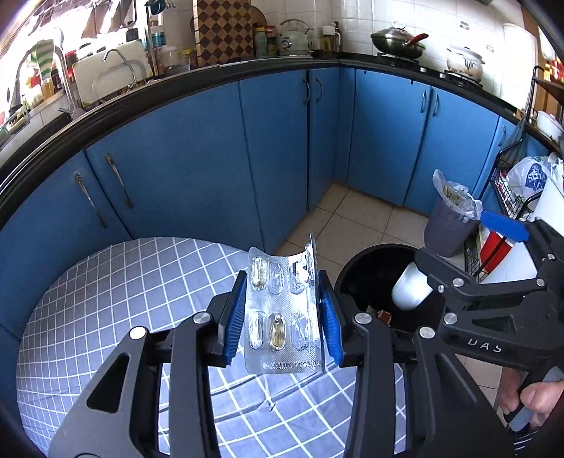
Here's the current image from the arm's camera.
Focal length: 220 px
* **depth reading for the point at (439, 272) (cm):** 10.6
* **depth reading for the point at (157, 271) (cm):** 22.6
* **depth reading for the point at (347, 382) (cm):** 14.0
* **depth reading for the point at (317, 127) (cm):** 85.3
